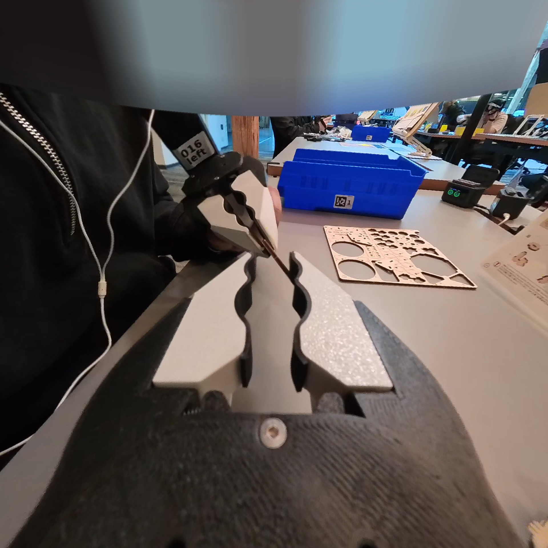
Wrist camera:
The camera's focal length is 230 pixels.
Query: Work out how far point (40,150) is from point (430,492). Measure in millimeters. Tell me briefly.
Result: approx 260 mm
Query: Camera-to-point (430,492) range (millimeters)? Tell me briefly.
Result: Around 42 mm.
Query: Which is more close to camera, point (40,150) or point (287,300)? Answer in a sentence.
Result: Point (40,150) is in front.
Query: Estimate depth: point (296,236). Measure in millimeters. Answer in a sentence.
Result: It's about 423 mm away.
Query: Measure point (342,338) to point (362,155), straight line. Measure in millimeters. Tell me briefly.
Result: Roughly 681 mm.
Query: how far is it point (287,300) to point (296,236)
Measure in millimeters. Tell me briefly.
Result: roughly 177 mm
